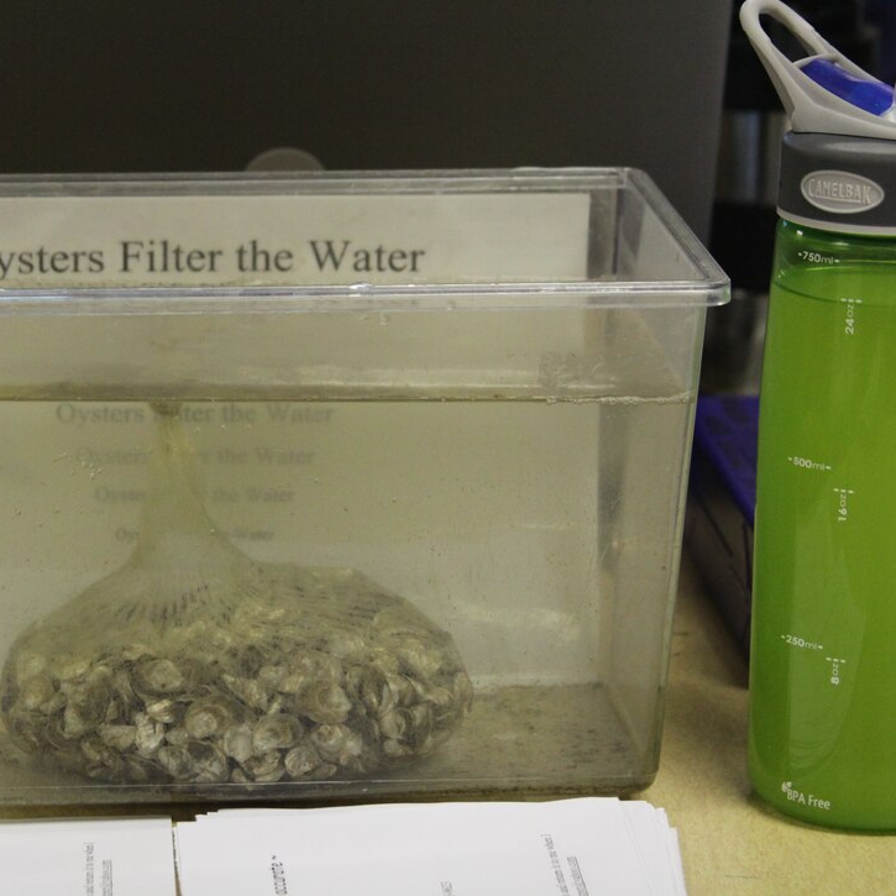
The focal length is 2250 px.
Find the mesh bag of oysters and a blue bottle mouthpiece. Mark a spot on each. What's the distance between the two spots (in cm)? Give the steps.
Mesh bag of oysters: at (229, 659), depth ~ 77.2 cm
Blue bottle mouthpiece: at (849, 85), depth ~ 73.3 cm
Offset across the image ~ 27.8 cm
Depth offset = 77.2 - 73.3 = 3.9 cm
Straight-line distance = sqrt(offset across the image**2 + depth offset**2) = sqrt(27.8**2 + 3.9**2) = 28.1 cm
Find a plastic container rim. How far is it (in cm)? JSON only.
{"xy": [239, 294], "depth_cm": 74.0}
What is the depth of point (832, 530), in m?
0.752
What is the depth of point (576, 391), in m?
0.774
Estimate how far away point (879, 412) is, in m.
0.733
